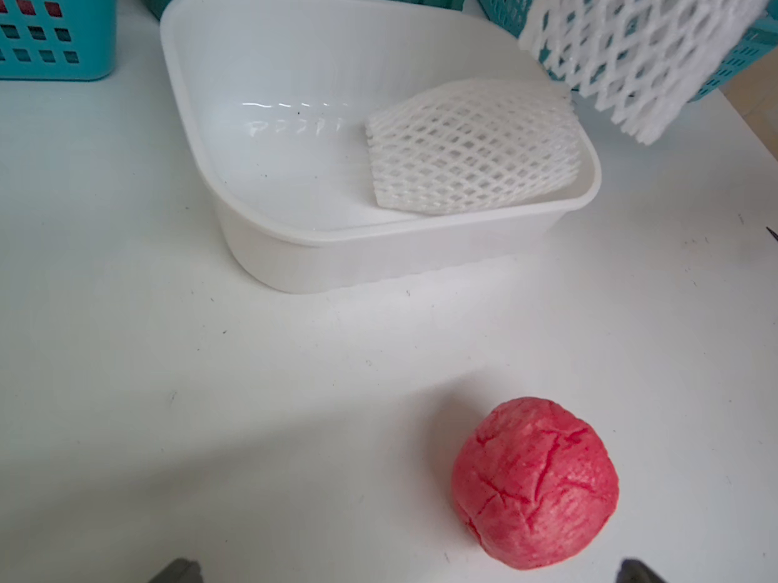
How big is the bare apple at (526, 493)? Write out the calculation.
Physical size: about 6.9 cm
Edge pixels: (483, 549), (584, 421)
Size in pixels = sqrt((584 - 483)^2 + (549 - 421)^2) = 163 px
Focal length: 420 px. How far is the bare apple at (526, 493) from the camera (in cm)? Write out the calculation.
Distance from the camera = focal length * physical size / size in pixels = 420 * 6.9 / 163 = 17.8 cm
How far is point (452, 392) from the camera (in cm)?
24.1
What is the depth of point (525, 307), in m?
0.287
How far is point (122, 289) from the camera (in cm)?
20.5
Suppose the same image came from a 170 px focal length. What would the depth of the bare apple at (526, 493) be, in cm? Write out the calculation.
Distance from the camera = focal length * physical size / size in pixels = 170 * 6.9 / 163 = 7.2 cm
